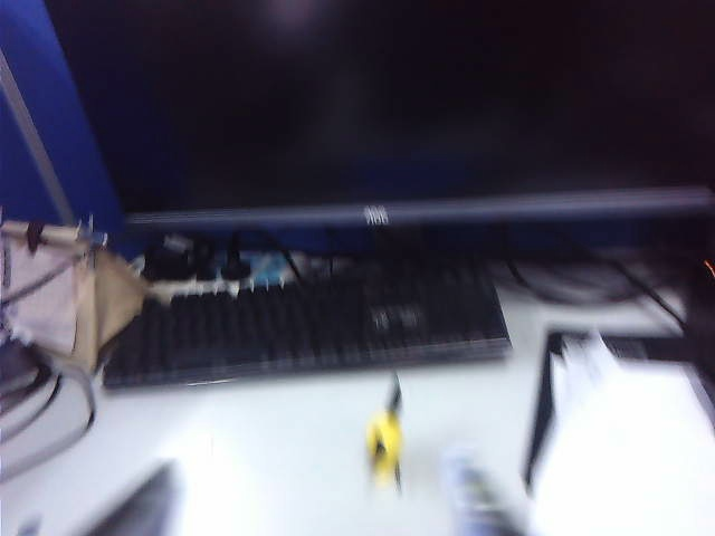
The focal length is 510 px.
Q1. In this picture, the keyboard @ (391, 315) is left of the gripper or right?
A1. right

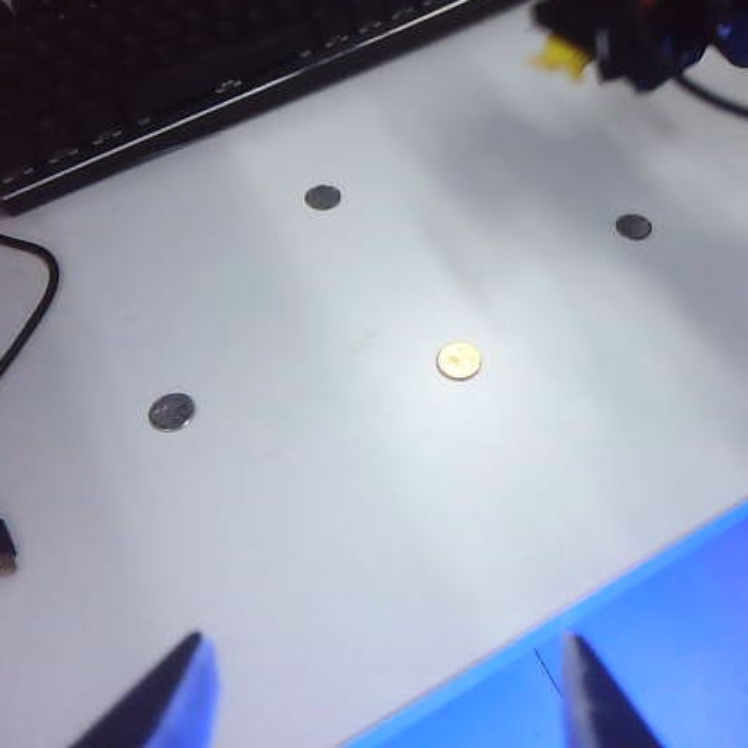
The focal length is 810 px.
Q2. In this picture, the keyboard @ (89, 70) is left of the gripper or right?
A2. left

